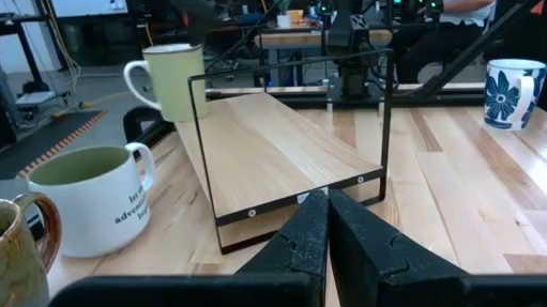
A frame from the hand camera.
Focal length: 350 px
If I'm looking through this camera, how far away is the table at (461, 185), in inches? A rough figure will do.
It's 17 inches away.

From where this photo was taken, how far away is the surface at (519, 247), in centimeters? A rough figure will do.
About 32 centimeters from the camera.

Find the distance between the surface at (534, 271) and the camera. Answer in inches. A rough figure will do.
About 11 inches from the camera.

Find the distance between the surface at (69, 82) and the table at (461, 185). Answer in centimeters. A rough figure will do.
I get 569 centimeters.

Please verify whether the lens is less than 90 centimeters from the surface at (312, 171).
yes

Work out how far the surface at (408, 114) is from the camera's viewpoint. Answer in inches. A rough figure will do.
26 inches, roughly.

